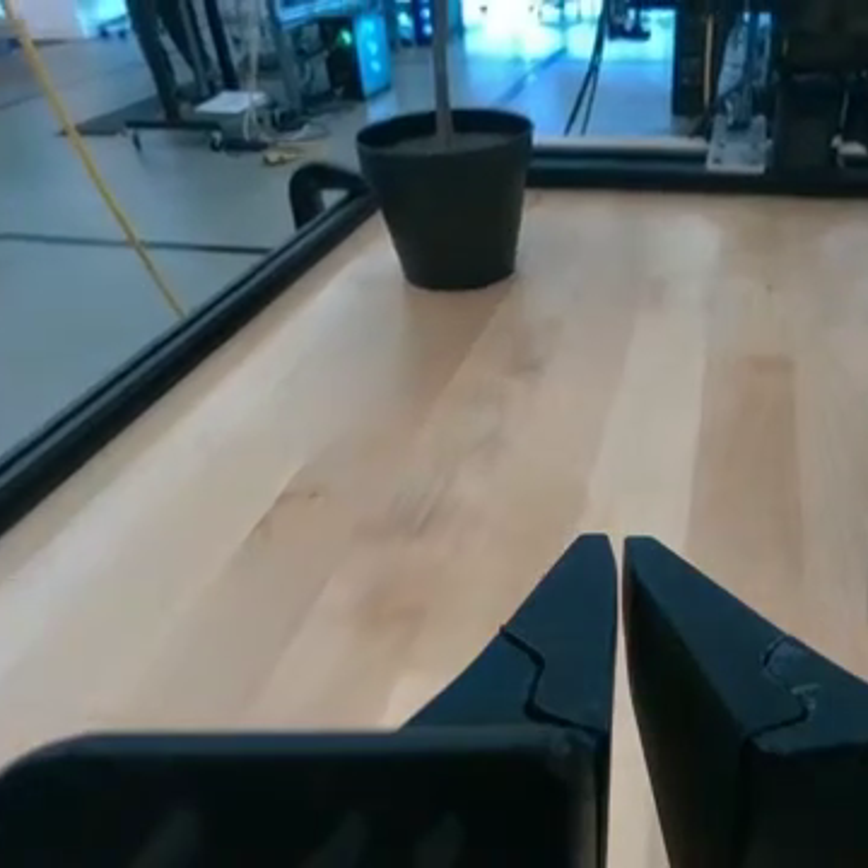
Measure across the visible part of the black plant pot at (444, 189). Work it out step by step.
True size ≈ 9.4 cm
Opposite edges: (377, 198), (522, 198)
Size in pixels = 522 − 377 = 145 px
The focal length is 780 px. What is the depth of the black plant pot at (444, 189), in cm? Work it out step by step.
Depth = focal length × true size ÷ size in pixels = 780 × 9.4 ÷ 145 = 50.6 cm
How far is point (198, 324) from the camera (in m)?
0.479
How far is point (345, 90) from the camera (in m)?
4.862
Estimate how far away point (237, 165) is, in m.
3.865
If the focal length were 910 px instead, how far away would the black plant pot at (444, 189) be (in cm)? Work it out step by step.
Depth = focal length × true size ÷ size in pixels = 910 × 9.4 ÷ 145 = 59.0 cm
